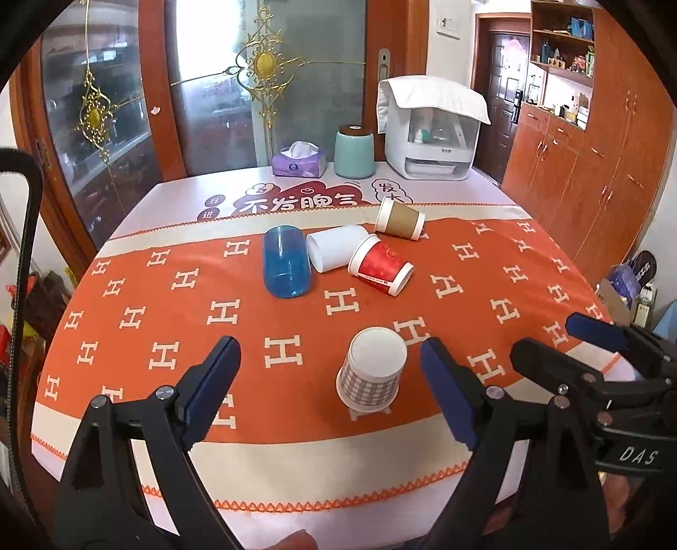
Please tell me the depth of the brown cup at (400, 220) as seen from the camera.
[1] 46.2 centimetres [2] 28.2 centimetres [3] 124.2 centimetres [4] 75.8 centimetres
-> [1] 46.2 centimetres
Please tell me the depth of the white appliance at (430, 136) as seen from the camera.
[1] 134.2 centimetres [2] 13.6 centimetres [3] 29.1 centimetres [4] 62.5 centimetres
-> [4] 62.5 centimetres
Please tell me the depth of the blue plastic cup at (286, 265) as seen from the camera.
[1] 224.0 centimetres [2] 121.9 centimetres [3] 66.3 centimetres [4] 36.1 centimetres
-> [4] 36.1 centimetres
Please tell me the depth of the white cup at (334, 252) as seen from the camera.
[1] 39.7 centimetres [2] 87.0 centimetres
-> [1] 39.7 centimetres
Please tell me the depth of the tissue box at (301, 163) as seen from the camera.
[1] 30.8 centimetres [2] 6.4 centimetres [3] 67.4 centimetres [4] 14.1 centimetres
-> [3] 67.4 centimetres
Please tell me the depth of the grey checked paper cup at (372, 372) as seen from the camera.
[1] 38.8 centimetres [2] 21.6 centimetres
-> [2] 21.6 centimetres
